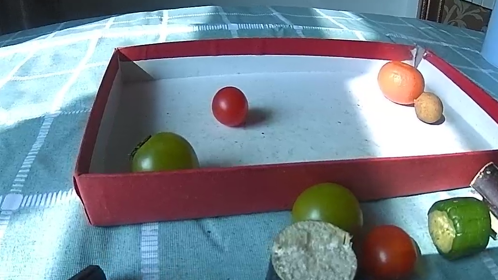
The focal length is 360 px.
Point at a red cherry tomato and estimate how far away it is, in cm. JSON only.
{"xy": [229, 105], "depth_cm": 23.9}
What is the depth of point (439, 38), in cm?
52.5
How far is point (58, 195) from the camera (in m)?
0.198
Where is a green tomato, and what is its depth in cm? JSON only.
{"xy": [331, 203], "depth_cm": 15.4}
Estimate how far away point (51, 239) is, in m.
0.171
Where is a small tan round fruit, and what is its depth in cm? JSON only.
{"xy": [427, 105], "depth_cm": 26.0}
